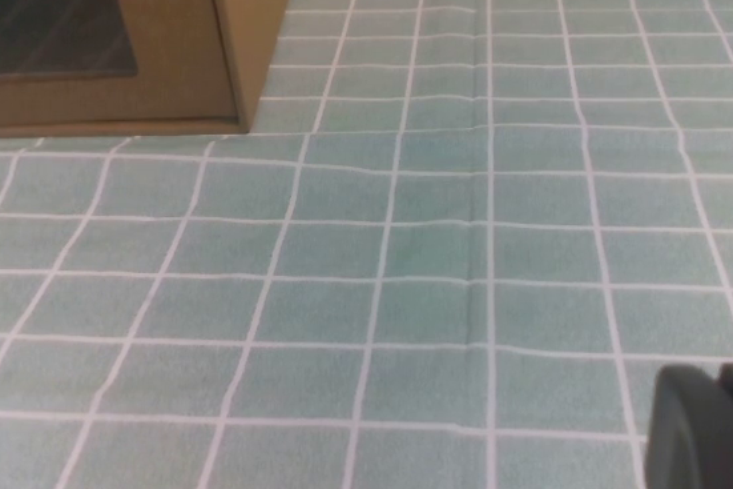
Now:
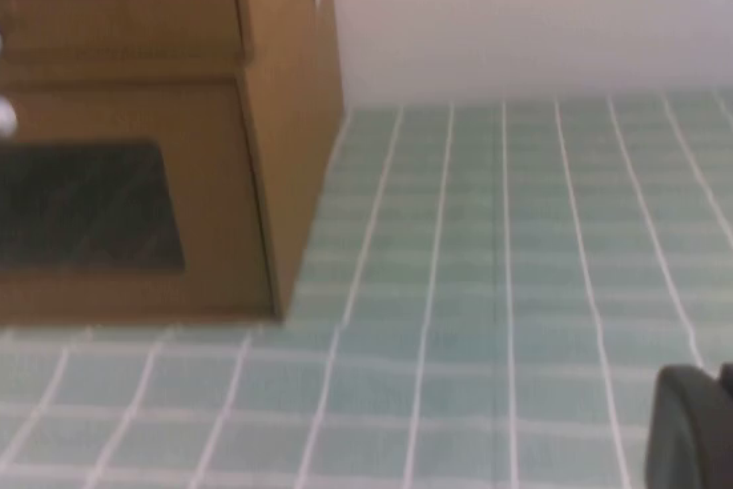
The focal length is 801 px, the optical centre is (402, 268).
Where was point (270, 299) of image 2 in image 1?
[234, 108]
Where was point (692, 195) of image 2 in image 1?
[688, 3]
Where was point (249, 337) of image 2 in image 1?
[212, 144]
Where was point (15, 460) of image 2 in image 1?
out of view
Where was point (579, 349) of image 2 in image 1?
[562, 154]
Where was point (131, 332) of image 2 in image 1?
[86, 139]
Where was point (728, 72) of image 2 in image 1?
out of view
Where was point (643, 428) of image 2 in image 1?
[625, 227]
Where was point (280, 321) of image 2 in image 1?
[245, 131]
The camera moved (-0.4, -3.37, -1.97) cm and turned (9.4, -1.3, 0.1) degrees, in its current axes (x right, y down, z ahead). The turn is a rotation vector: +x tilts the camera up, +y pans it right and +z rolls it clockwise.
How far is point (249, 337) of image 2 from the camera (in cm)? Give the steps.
In image 1: (212, 144)
Lens distortion: small
Without the rotation = (212, 144) rotated by (-9.4, 1.3, -0.1) degrees = (233, 277)
Shift in y = 277 - 337 = -60 px
Pixels from centre = 277 - 268 = 9 px
Depth = (focal length × move down - pixels from centre × move ahead) / shift = (801 × (-3.37) - 9 × (-1.97)) / (-60) = (-2699.37 - (-17.73)) / (-60) = -2681.64 / (-60) = 44.7 cm
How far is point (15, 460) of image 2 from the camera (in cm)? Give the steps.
In image 1: out of view, so can't triangulate
Depth by eye ≈ 37.6 cm
